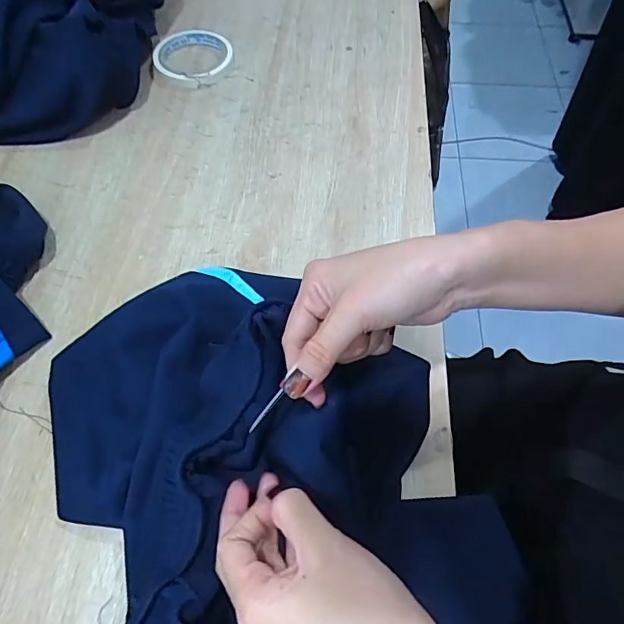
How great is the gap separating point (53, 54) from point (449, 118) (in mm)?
1428

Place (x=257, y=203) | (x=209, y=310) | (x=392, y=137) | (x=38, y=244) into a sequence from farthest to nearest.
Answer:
(x=392, y=137), (x=257, y=203), (x=38, y=244), (x=209, y=310)

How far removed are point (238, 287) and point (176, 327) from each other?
0.221ft

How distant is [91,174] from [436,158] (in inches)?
20.67

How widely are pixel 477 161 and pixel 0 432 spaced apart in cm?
157.1

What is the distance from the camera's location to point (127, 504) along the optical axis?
12.65 inches

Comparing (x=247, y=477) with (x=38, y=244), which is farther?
(x=38, y=244)

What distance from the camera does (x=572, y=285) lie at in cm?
29.7

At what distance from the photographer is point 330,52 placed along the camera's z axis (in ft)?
1.934

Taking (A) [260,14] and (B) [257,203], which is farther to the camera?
(A) [260,14]

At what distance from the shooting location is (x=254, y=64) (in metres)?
0.573

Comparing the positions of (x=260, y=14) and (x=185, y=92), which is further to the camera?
(x=260, y=14)

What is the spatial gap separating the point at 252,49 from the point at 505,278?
466 mm

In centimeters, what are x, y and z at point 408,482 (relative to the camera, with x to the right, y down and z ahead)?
(6.9, 12.1, 34.1)

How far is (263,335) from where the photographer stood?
1.053ft

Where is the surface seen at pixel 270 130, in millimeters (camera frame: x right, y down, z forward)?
(-45, -198, 520)

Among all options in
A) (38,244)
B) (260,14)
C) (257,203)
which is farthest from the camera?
(260,14)

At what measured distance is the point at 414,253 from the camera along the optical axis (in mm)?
270

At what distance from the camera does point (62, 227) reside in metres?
0.454

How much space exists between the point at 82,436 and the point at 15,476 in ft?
0.172

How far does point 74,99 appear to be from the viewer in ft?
1.677

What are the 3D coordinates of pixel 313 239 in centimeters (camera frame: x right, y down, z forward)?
(0.2, -6.8, 45.2)

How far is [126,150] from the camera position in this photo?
501 millimetres
